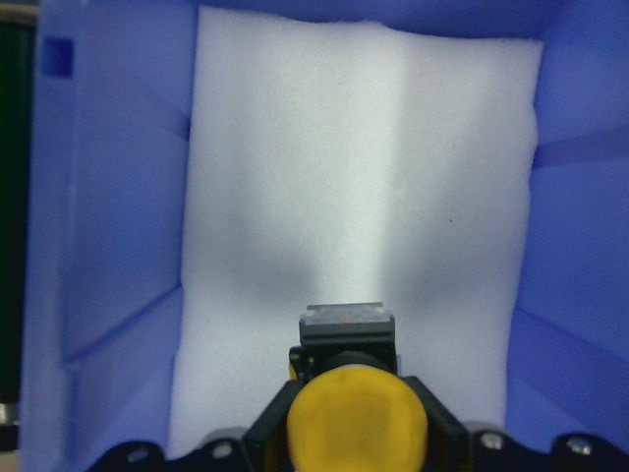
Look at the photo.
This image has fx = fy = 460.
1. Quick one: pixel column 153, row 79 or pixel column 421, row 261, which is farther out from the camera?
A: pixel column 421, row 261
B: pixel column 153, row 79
A: pixel column 421, row 261
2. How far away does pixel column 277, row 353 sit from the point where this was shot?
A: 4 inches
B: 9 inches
B: 9 inches
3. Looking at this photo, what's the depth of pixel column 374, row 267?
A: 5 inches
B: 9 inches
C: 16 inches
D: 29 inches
B: 9 inches
